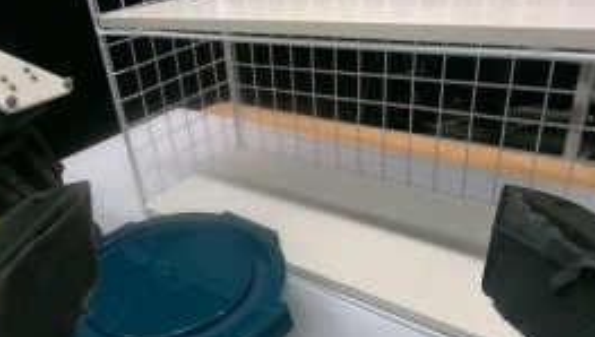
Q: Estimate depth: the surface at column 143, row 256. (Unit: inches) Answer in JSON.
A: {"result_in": 12.3}
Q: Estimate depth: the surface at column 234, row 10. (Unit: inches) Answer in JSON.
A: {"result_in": 14.1}
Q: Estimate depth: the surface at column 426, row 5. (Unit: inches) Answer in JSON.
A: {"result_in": 12.0}
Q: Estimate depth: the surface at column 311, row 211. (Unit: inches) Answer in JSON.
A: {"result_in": 17.7}
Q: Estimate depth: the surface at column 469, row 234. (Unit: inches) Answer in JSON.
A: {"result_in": 15.9}
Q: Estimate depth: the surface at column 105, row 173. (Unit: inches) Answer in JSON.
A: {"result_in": 23.2}
